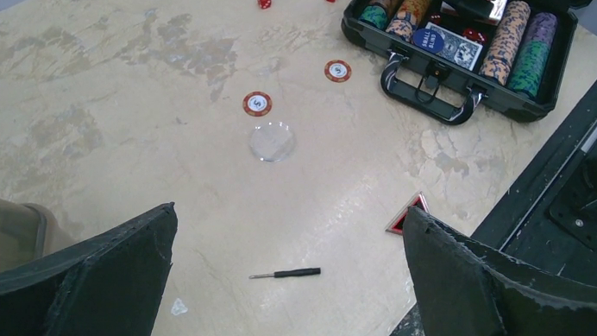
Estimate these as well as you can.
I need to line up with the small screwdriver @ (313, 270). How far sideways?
1.2 centimeters to the right
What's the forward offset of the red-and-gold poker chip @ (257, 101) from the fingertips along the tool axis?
31.8 centimeters
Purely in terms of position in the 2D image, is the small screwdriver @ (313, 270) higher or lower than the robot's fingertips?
lower
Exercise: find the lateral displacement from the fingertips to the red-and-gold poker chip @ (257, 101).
6.5 centimeters to the left
